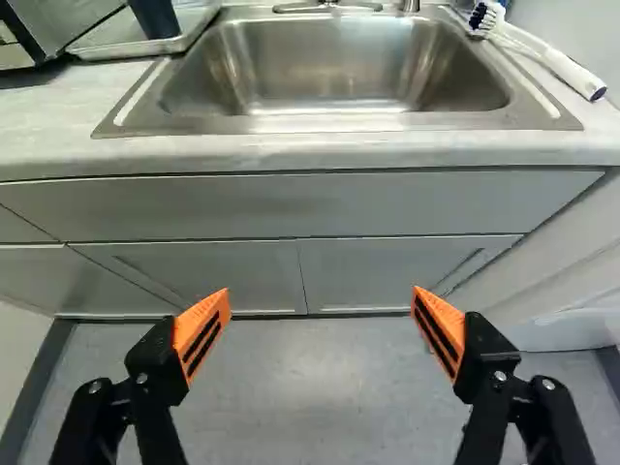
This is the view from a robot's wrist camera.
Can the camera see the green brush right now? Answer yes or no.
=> No
